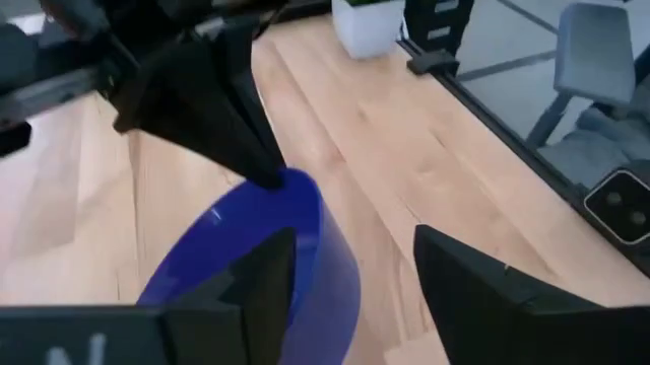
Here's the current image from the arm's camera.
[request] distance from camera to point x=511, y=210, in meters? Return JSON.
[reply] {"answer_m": 0.272}
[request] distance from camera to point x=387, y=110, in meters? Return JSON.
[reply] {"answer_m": 0.356}
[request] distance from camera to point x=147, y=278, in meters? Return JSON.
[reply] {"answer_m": 0.240}
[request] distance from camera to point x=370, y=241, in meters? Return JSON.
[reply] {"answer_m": 0.256}
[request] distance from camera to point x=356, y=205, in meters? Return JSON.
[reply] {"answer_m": 0.278}
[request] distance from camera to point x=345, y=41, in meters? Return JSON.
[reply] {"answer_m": 0.412}
